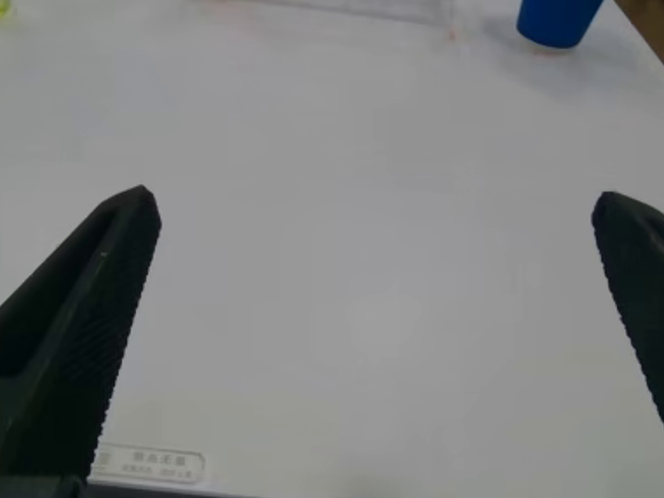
### Guess how far pixel [492, 371] is from the lens. I need it in metres.
approximately 0.265 m

### Depth-wise, pixel [406, 324] or pixel [39, 166]: which comes first?
pixel [406, 324]

### I'm trying to tell which is farther from the camera, pixel [126, 150] or pixel [382, 464].
pixel [126, 150]

